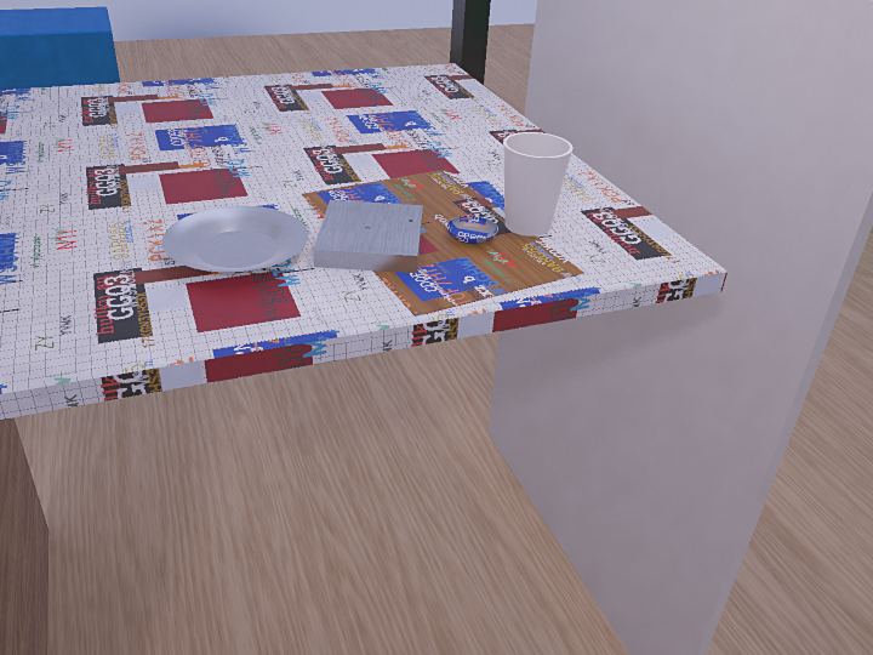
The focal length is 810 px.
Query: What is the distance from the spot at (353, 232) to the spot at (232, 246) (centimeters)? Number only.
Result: 13
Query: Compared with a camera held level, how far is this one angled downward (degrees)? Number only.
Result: 34
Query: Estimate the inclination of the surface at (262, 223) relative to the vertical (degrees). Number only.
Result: 64
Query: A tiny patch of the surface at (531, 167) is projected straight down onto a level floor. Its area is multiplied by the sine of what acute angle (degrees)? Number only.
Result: 7
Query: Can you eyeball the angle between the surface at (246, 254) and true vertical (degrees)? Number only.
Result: 90
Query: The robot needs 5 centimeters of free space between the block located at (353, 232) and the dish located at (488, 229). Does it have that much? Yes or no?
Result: no
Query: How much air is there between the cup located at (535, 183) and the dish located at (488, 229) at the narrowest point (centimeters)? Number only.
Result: 2
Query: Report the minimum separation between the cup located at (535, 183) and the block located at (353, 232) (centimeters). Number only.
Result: 9
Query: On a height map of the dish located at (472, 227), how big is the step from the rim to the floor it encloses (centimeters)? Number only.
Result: 1
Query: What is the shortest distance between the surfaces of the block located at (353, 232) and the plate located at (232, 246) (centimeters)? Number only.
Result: 1
